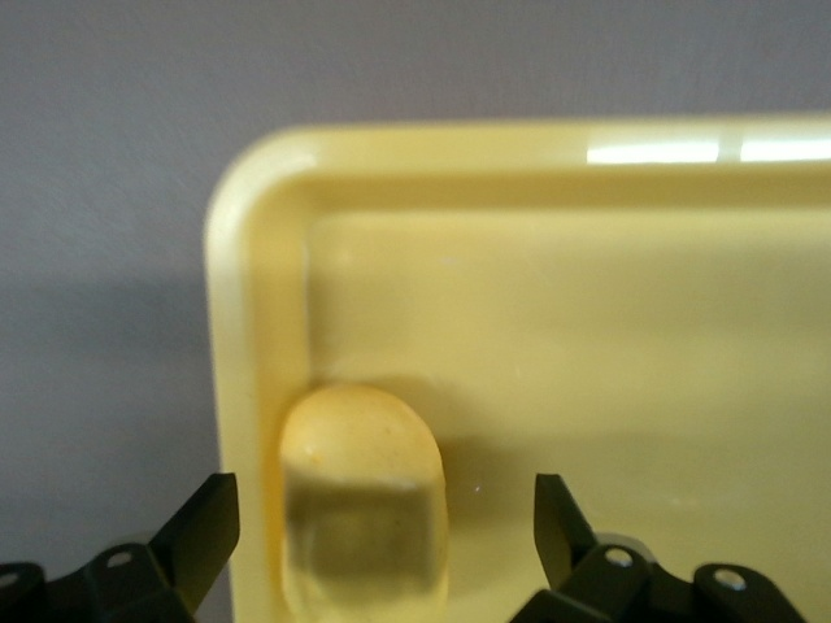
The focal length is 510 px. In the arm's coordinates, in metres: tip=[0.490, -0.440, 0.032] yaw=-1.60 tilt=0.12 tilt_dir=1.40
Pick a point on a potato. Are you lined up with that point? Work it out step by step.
Potato: pixel (364, 480)
Where the gripper would land: (389, 501)
Gap right in the picture ≈ -0.008 m
Gap up in the picture ≈ 0.008 m
Picture right, in the arm's axes = (cos(yaw), sin(yaw)) = (cos(-1.60), sin(-1.60)) = (-0.029, -1.000)
Picture up, in the arm's axes = (-sin(yaw), cos(yaw)) = (1.000, -0.029)
Move = gap right × picture right + gap up × picture up = -0.008 × (-0.029, -1.000) + 0.008 × (1.000, -0.029) = (0.008, 0.008) m
New position = tip + move = (0.490, -0.440) + (0.008, 0.008) = (0.498, -0.432) m
Distance to move = √(0.008² + 0.008²) = 0.011 m
Lined up (within 0.02 m)? 0.011 < 0.02, so yes
